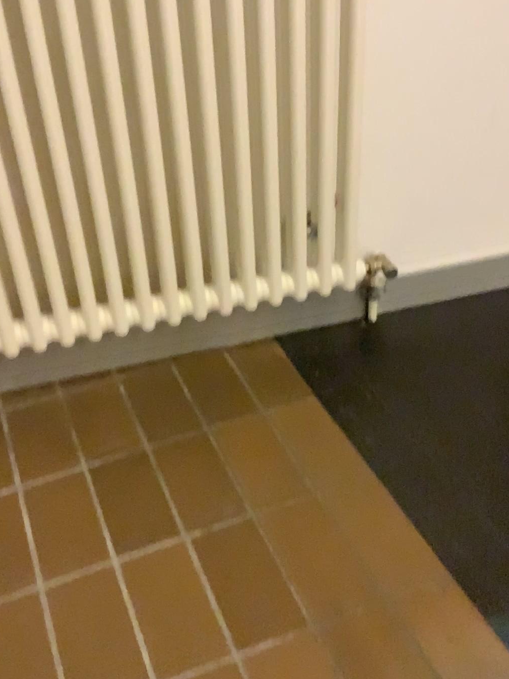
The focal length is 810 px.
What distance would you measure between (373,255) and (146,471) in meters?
0.59

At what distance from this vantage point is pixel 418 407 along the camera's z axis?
136 cm

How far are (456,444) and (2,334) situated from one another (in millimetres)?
760

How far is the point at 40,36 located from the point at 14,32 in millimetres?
35

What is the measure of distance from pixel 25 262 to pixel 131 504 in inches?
16.7

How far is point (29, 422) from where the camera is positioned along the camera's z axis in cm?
140

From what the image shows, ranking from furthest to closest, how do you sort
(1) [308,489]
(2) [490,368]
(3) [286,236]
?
1. (2) [490,368]
2. (3) [286,236]
3. (1) [308,489]

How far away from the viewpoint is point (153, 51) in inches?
44.8

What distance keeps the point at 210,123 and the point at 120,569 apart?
0.65 meters

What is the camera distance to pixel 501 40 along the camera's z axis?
137 centimetres

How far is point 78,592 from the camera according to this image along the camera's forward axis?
43.1 inches

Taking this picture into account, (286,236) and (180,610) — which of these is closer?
(180,610)

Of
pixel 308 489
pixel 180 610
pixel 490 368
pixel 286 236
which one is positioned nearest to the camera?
pixel 180 610

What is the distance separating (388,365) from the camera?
1.47m

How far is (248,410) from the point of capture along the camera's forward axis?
4.45ft

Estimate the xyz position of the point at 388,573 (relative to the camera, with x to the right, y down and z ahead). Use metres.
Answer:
(0.18, 0.32, 1.10)

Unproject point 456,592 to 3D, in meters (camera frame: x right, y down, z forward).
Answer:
(0.27, 0.33, 1.08)

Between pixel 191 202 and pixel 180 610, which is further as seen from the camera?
pixel 191 202

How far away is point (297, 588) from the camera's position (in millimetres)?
1089

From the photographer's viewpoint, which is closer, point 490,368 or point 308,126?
point 308,126

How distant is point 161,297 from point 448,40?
640 millimetres

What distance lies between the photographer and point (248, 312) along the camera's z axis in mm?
1450

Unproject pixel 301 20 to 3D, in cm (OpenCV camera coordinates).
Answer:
(7, -46, 116)
